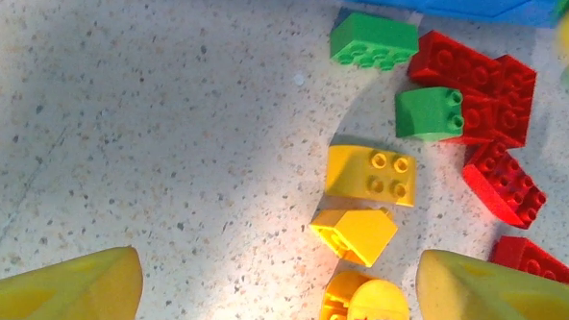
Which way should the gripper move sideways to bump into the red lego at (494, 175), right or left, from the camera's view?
right
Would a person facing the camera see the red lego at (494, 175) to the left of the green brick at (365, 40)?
yes
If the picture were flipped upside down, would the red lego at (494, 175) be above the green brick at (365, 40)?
yes
